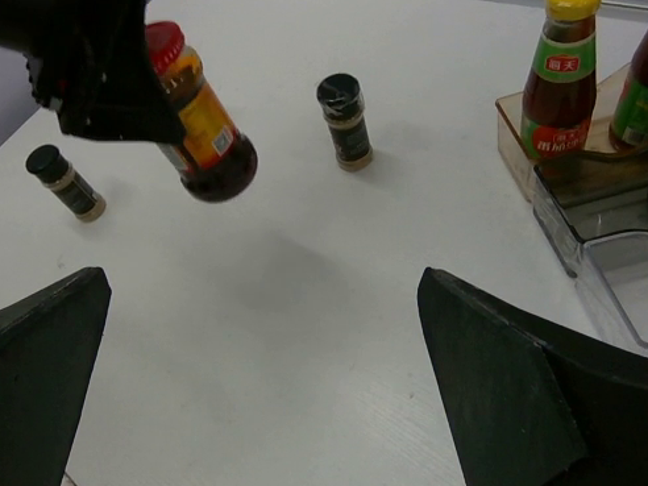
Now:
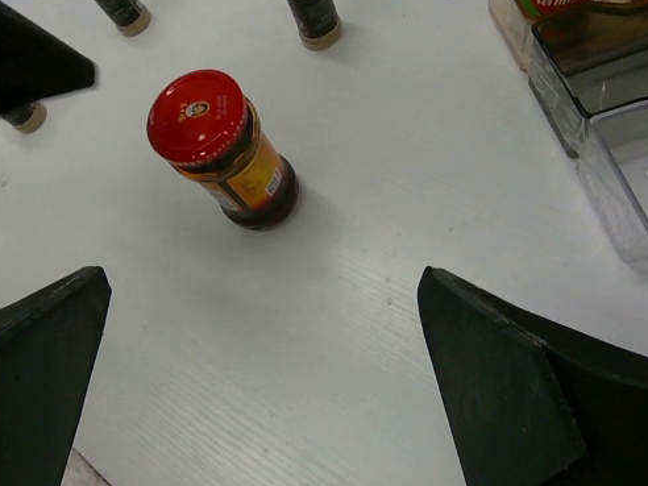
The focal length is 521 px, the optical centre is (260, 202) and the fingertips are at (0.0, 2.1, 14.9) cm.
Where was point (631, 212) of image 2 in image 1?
[622, 325]
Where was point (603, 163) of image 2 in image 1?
[597, 283]
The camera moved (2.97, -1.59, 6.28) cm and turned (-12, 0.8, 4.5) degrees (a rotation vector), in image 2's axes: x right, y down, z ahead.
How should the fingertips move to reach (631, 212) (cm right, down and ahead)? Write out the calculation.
Same point in image 1: (622, 325)
Lens distortion: small
Without the rotation = (622, 325) rotated by (12, -0.8, -4.5) degrees = (608, 186)
Disparity in y = 186 - 212 = -26 px
Pixels from centre = 186 - 202 = -16 px
Depth = (focal length * move down - pixels from centre * move ahead) / disparity = (521 * (-1.59) - (-16) * 6.28) / (-26) = (-828.39 - (-100.48)) / (-26) = -727.91 / (-26) = 28.0 cm
Right of the camera ~ 20.3 cm
Down from the camera ~ 0.6 cm
From the fingertips = (right, down, depth) - fingertips = (20.3, 0.6, 28.0) - (0.0, 2.1, 14.9) = (20.3, -1.5, 13.1) cm
Would the fingertips close on that exact spot? no
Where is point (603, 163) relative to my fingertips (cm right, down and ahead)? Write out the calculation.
Same point in image 1: (597, 283)
Lens distortion: small
Without the rotation = (597, 283) rotated by (12, -0.8, -4.5) degrees = (586, 147)
Disparity in x = 586 - 603 = -17 px
Pixels from centre = 586 - 260 = 326 px
Depth = (focal length * move right - pixels from centre * move ahead) / disparity = (521 * 2.97 - 326 * 6.28) / (-17) = (1547.37 - 2047.28) / (-17) = -499.91 / (-17) = 29.4 cm
Right of the camera ~ 19.7 cm
Down from the camera ~ -2.2 cm
From the fingertips = (right, down, depth) - fingertips = (19.7, -2.2, 29.4) - (0.0, 2.1, 14.9) = (19.7, -4.3, 14.5) cm
Would the fingertips close on that exact spot? no
